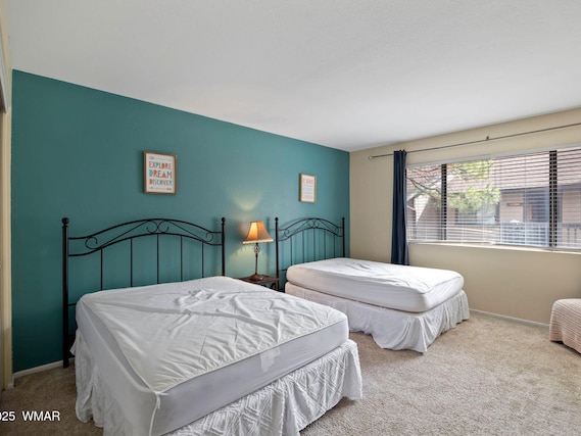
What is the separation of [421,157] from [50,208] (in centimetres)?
443

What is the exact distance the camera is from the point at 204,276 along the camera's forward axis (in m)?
3.50

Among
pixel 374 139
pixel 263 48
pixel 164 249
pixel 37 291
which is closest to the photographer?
pixel 263 48

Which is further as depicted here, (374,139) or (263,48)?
(374,139)

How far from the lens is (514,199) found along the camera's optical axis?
3536mm

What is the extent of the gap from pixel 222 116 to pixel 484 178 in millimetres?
3408

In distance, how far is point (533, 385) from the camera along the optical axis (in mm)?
2168

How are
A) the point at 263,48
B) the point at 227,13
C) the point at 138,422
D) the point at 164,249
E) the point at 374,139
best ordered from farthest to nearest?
the point at 374,139
the point at 164,249
the point at 263,48
the point at 227,13
the point at 138,422

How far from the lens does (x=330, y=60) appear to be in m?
2.21

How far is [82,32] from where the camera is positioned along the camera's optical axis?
1.94 meters

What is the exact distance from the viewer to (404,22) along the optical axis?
1.75 m

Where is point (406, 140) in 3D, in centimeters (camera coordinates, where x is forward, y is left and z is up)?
(446, -179, 119)

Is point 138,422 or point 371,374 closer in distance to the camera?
point 138,422

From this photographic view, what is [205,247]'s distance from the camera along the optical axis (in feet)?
11.6

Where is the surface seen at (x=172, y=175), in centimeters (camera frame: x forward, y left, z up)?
(323, 125, 46)

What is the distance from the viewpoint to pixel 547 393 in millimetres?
2062

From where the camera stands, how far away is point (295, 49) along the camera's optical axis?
2069 millimetres

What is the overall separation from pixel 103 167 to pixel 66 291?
1125 mm

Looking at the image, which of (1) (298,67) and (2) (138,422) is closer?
(2) (138,422)

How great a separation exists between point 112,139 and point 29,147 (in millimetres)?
607

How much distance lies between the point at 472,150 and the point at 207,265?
12.1ft

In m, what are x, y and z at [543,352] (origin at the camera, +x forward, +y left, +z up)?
(2.66, -2.37, -1.26)

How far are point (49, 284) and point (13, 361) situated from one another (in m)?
0.62
